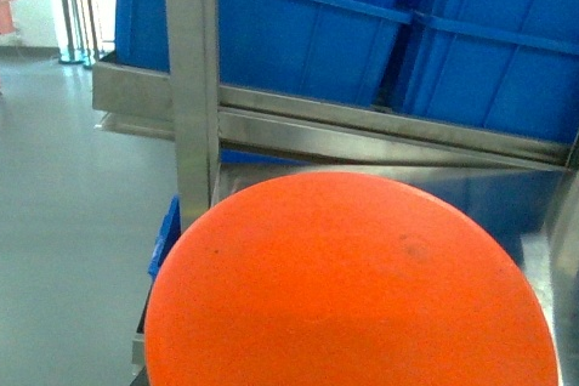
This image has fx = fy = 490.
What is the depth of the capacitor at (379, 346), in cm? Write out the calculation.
Actual span ≈ 5.4 cm
Edges: (145, 346), (554, 346)
Apparent span = 554 − 145 = 409 px
Distance = focal length × actual span / apparent span = 490 × 5.4 / 409 = 6.5 cm
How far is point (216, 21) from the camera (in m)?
0.647
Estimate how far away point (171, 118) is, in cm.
74.7
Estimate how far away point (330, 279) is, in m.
0.063
